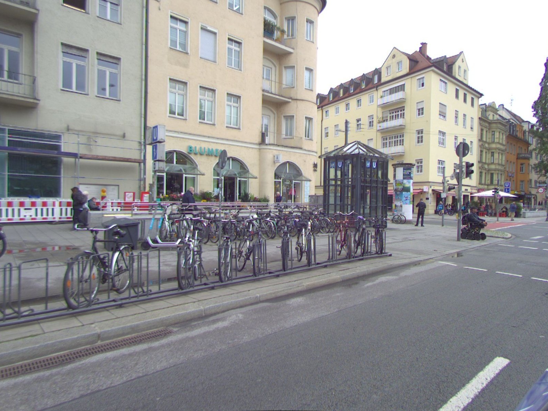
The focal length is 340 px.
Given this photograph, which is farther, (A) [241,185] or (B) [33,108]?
(A) [241,185]

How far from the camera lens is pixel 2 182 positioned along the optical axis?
15.4 metres

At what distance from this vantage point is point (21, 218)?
49.0 ft

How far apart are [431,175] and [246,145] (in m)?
27.7

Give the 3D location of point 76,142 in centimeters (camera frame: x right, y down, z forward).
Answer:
(-987, -305, 1727)

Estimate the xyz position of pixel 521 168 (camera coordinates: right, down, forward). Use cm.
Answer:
(4800, -698, 6449)

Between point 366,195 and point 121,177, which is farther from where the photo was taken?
point 121,177

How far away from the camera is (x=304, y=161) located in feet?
87.4

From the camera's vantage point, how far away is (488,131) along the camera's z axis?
53501 mm

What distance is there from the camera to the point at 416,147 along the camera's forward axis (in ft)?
142

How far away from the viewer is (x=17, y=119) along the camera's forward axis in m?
15.8

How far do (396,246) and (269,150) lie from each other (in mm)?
15109

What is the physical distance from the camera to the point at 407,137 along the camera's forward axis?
44424 millimetres

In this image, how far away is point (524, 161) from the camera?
64619mm

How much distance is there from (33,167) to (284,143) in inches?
637

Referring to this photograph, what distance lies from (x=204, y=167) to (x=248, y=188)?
3716 mm

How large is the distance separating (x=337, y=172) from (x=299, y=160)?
10195 millimetres

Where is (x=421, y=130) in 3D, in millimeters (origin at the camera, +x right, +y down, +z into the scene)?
(18831, -9244, 42724)

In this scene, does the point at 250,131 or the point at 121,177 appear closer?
the point at 121,177

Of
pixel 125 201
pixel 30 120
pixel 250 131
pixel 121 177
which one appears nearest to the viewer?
pixel 125 201

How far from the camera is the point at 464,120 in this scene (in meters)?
47.6

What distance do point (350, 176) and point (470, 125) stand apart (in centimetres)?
4284

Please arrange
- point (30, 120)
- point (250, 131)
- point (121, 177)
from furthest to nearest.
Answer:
point (250, 131), point (121, 177), point (30, 120)
